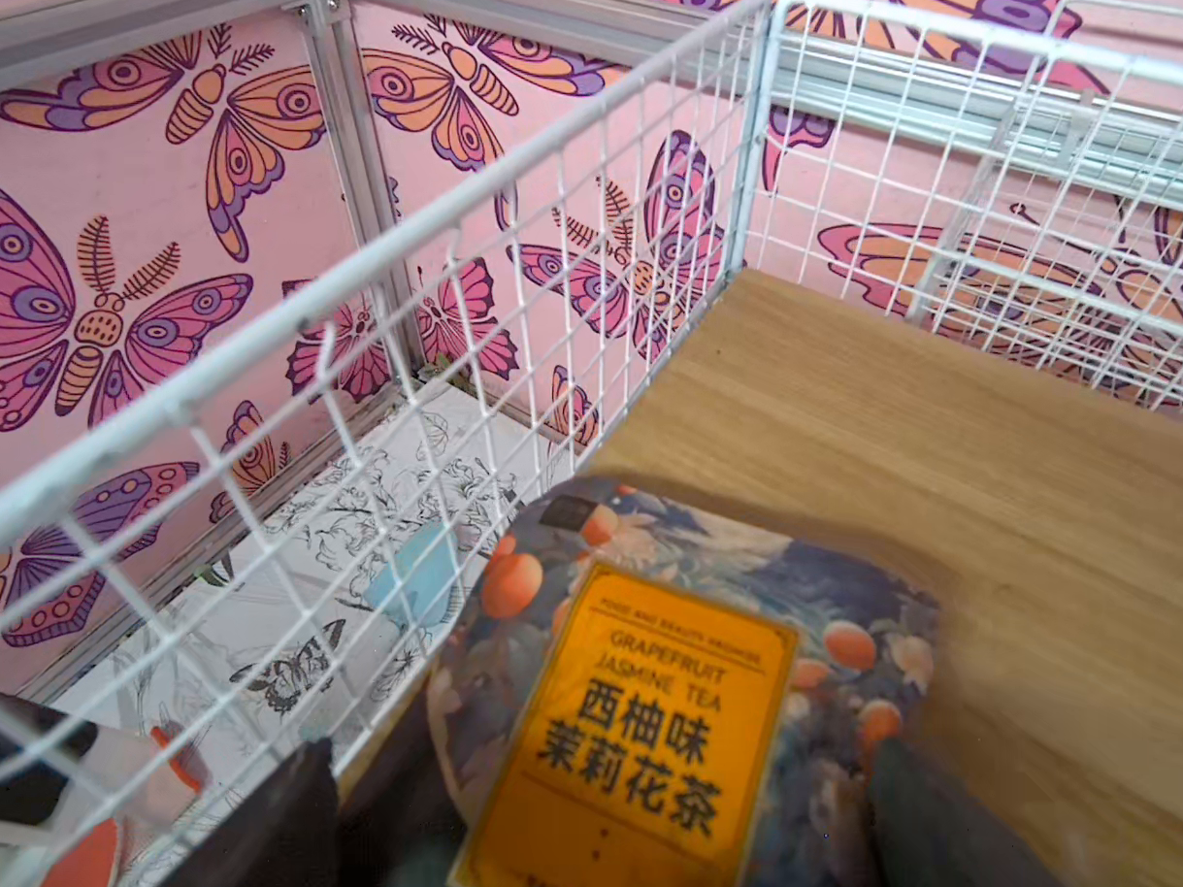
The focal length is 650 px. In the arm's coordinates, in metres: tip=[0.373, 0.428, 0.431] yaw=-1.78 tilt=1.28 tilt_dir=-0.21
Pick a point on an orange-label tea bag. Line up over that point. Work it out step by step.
Orange-label tea bag: pixel (646, 748)
Spot straight below the gripper: (609, 784)
Error right in the image: about 0.005 m
Error up in the image: about 0.003 m
Image right, in the arm's axes = (cos(yaw), sin(yaw)) = (cos(-1.78), sin(-1.78)) = (-0.208, -0.978)
Image up, in the arm's axes = (-sin(yaw), cos(yaw)) = (0.978, -0.208)
Move = error right * image right + error up * image up = 0.005 * (-0.208, -0.978) + 0.003 * (0.978, -0.208) = (0.002, -0.006) m
Goal = tip + move = (0.373, 0.428) + (0.002, -0.006) = (0.375, 0.422) m
Length of the move = sqrt(0.002^2 + (-0.006)^2) = 0.006 m
Lined up before the move (within 0.02 m)? 0.006 < 0.02, so yes
